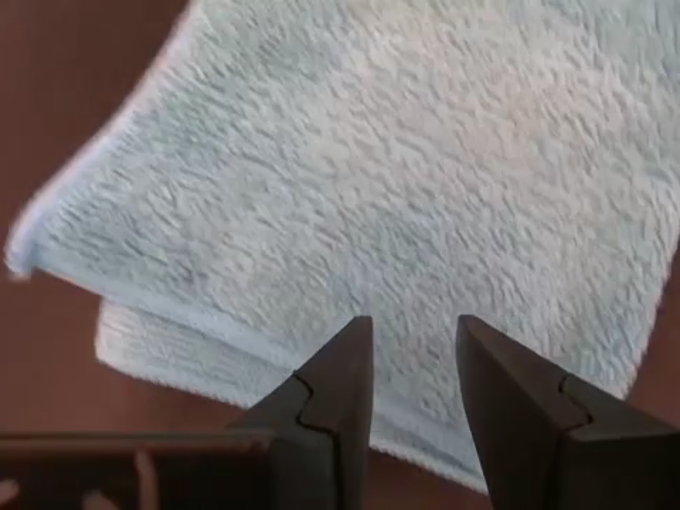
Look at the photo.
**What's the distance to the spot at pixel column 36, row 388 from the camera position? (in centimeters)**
Estimated at 12.4 centimetres.

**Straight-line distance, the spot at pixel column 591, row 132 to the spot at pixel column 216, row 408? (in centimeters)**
About 12.6 centimetres apart.

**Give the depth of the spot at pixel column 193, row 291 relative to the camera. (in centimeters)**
11.5 centimetres or so.

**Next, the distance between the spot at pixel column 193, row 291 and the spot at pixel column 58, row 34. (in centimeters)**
Approximately 8.4 centimetres.

